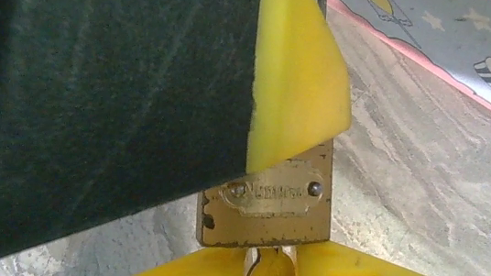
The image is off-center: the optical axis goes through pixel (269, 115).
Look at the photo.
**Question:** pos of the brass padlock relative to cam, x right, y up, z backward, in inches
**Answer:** (0.0, -0.7, -2.9)

